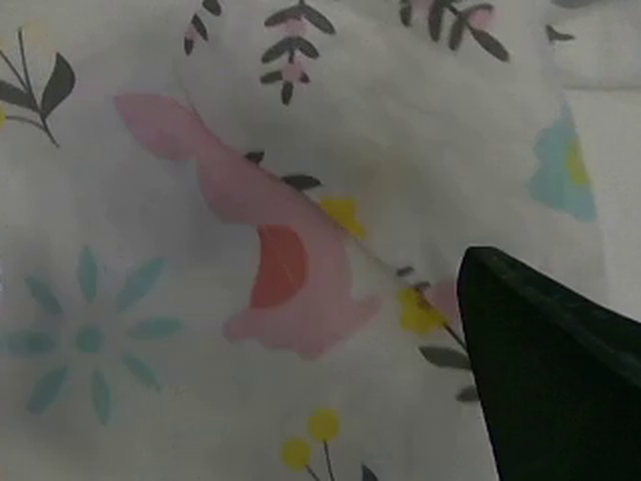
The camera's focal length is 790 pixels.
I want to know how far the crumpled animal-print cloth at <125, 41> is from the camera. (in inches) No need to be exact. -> Estimated at 8 inches.
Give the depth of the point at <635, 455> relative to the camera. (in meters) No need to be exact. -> Maybe 0.09 meters.
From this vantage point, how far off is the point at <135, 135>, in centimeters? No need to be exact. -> About 20 centimeters.
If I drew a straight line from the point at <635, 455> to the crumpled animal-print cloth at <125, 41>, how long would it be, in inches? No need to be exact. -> Somewhere around 6 inches.
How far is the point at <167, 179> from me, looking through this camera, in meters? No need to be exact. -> That's 0.20 meters.
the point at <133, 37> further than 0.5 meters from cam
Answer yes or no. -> No
